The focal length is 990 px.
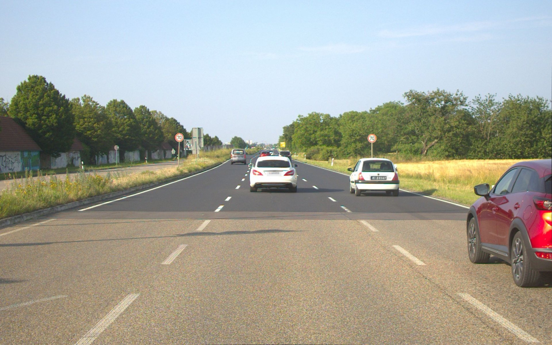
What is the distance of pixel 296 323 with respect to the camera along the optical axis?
9090 millimetres

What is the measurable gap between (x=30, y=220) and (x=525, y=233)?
13.6 metres

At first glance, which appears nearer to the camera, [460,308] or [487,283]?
[460,308]

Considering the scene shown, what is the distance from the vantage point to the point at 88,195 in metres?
29.3

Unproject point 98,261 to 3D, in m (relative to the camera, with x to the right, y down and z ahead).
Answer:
(-2.54, 1.33, 14.28)

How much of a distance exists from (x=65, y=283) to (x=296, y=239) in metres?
7.11

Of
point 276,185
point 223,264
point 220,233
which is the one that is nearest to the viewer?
point 223,264

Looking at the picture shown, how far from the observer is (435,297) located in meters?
10.9

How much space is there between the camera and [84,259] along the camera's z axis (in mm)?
14434

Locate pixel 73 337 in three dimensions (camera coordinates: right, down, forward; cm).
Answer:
(-169, 141, 831)

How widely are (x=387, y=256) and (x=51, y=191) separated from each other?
13.0 m

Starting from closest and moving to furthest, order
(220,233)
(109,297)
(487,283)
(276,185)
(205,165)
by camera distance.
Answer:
(109,297)
(487,283)
(220,233)
(276,185)
(205,165)

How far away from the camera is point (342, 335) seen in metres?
8.53

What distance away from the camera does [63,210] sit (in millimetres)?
25529

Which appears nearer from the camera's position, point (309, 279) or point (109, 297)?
point (109, 297)

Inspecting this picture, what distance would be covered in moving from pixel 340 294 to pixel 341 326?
1918 mm

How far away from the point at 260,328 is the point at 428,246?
854 cm

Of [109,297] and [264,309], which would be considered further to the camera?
[109,297]

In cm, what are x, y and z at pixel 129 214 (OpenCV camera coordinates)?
(-361, 112, 2462)

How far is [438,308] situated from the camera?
10.1m

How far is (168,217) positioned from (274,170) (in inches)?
565

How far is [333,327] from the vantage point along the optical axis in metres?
8.91

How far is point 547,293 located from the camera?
10854mm
